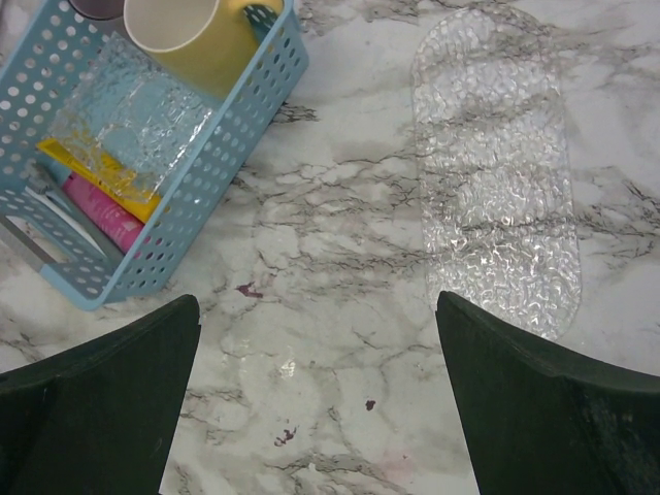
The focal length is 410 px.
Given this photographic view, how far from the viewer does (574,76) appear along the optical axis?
0.324m

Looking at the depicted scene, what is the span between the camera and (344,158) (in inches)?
14.25

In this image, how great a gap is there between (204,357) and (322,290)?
0.429 feet

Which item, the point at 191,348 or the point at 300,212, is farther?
the point at 300,212

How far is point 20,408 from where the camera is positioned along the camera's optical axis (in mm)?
64

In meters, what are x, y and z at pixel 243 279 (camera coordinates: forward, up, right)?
(0.376, -0.027, -0.083)

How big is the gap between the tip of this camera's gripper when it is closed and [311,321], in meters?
0.214

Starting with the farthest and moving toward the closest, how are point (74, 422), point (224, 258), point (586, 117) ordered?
1. point (224, 258)
2. point (586, 117)
3. point (74, 422)

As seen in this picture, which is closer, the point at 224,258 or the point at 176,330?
the point at 176,330

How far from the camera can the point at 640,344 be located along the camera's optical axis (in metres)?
0.301

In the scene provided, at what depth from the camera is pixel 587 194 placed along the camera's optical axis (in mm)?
316

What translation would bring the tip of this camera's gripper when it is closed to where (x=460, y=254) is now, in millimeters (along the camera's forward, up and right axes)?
(185, 16, 111)

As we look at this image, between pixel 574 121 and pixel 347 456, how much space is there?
0.335 m

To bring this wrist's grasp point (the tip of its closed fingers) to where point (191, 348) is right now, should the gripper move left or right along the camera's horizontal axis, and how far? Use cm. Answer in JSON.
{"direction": "left", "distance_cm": 4.3}

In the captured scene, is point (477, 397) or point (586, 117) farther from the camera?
point (586, 117)

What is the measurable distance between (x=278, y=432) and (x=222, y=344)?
0.094 m

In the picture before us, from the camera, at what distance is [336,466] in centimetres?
34.5

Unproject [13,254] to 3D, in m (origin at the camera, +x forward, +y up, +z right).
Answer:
(0.438, -0.004, -0.350)

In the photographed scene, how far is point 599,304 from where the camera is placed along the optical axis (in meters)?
0.309

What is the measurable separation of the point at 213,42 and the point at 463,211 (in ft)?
0.766

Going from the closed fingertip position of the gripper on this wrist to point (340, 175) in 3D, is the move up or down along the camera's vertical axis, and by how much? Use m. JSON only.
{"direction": "up", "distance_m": 0.086}

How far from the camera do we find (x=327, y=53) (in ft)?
1.221

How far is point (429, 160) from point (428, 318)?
13.4 cm

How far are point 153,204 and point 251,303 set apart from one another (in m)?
0.130

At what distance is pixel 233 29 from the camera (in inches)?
11.82

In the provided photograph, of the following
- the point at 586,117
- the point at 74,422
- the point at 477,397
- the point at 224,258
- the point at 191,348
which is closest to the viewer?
the point at 74,422

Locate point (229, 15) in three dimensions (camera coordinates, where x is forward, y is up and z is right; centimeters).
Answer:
(29.0, 17.0, -7.5)
